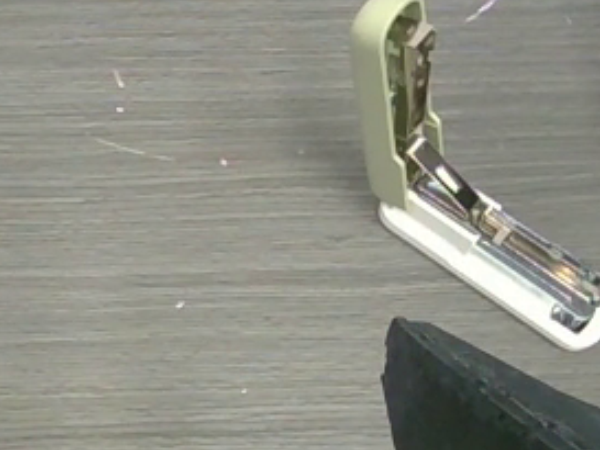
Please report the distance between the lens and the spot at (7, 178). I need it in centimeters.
41.6cm.
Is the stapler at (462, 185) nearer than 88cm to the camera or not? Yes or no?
Yes.
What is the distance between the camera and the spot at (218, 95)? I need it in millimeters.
451mm.
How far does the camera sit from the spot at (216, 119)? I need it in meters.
0.445m.
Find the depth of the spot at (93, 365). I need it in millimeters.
387mm.
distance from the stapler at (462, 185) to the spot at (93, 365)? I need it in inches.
6.6in.
